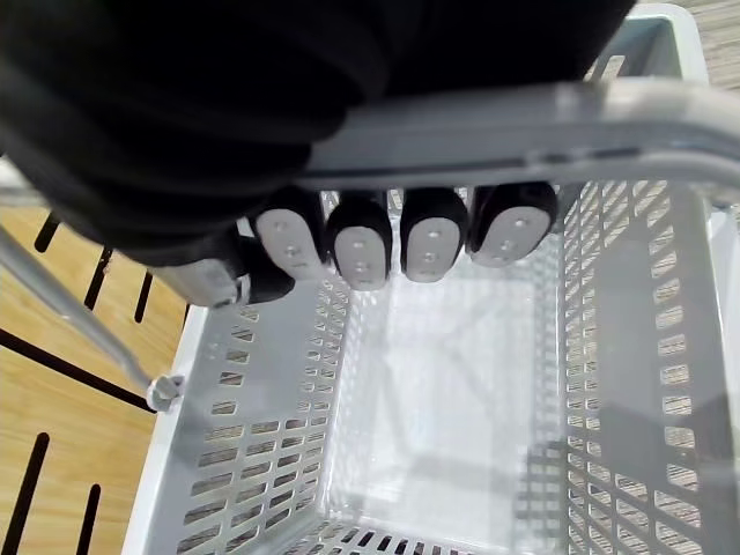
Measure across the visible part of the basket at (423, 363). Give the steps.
Physical size ≈ 24.0 cm
Edges: (175, 363), (730, 363)
Apparent size = 730 − 175 = 555 px
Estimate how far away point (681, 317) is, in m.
0.150
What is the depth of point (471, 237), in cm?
9.0
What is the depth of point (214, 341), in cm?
19.9
